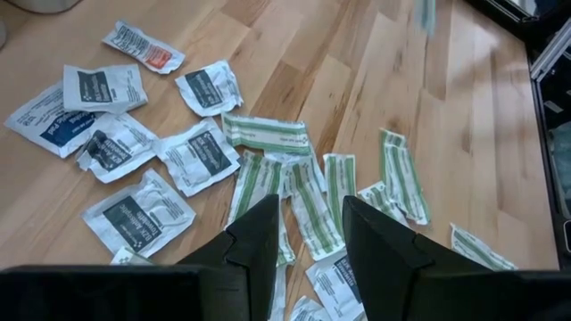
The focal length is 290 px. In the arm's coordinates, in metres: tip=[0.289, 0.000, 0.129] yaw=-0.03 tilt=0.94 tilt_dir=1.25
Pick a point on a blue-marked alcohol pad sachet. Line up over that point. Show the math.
Blue-marked alcohol pad sachet: pixel (144, 215)
Spot straight below the gripper: (237, 271)
Offset right in the image ≈ -0.070 m
Offset up in the image ≈ 0.032 m
Image right, in the arm's axes = (cos(yaw), sin(yaw)) = (cos(-0.03), sin(-0.03)) = (1.000, -0.030)
Image up, in the arm's axes = (-sin(yaw), cos(yaw)) = (0.030, 1.000)
Move = offset right · image right + offset up · image up = -0.070 · (1.000, -0.030) + 0.032 · (0.030, 1.000) = (-0.069, 0.034) m
New position = tip + move = (0.289, 0.000) + (-0.069, 0.034) = (0.220, 0.034) m
Length of the move = √((-0.069)² + 0.034²) = 0.077 m
Lined up to begin with (within 0.02 m)? 0.077 ≥ 0.02, so no
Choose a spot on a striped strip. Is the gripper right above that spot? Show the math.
Striped strip: pixel (308, 201)
Spot straight below the gripper: (237, 271)
Offset right in the image ≈ 0.055 m
Offset up in the image ≈ 0.061 m
Image right, in the arm's axes = (cos(yaw), sin(yaw)) = (cos(-0.03), sin(-0.03)) = (1.000, -0.030)
Image up, in the arm's axes = (-sin(yaw), cos(yaw)) = (0.030, 1.000)
Move = offset right · image right + offset up · image up = 0.055 · (1.000, -0.030) + 0.061 · (0.030, 1.000) = (0.057, 0.059) m
New position = tip + move = (0.289, 0.000) + (0.057, 0.059) = (0.346, 0.059) m
Length of the move = √(0.057² + 0.059²) = 0.082 m
Lined up (within 0.02 m)? 0.082 ≥ 0.02, so no
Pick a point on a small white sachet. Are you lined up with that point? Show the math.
Small white sachet: pixel (209, 89)
Spot straight below the gripper: (237, 271)
Offset right in the image ≈ -0.044 m
Offset up in the image ≈ 0.153 m
Image right, in the arm's axes = (cos(yaw), sin(yaw)) = (cos(-0.03), sin(-0.03)) = (1.000, -0.030)
Image up, in the arm's axes = (-sin(yaw), cos(yaw)) = (0.030, 1.000)
Move = offset right · image right + offset up · image up = -0.044 · (1.000, -0.030) + 0.153 · (0.030, 1.000) = (-0.039, 0.154) m
New position = tip + move = (0.289, 0.000) + (-0.039, 0.154) = (0.250, 0.154) m
Length of the move = √((-0.039)² + 0.154²) = 0.159 m
Lined up (within 0.02 m)? 0.159 ≥ 0.02, so no
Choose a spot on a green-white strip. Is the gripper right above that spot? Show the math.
Green-white strip: pixel (468, 245)
Spot straight below the gripper: (237, 271)
Offset right in the image ≈ 0.241 m
Offset up in the image ≈ 0.041 m
Image right, in the arm's axes = (cos(yaw), sin(yaw)) = (cos(-0.03), sin(-0.03)) = (1.000, -0.030)
Image up, in the arm's axes = (-sin(yaw), cos(yaw)) = (0.030, 1.000)
Move = offset right · image right + offset up · image up = 0.241 · (1.000, -0.030) + 0.041 · (0.030, 1.000) = (0.242, 0.034) m
New position = tip + move = (0.289, 0.000) + (0.242, 0.034) = (0.531, 0.034) m
Length of the move = √(0.242² + 0.034²) = 0.244 m
Lined up (within 0.02 m)? 0.244 ≥ 0.02, so no
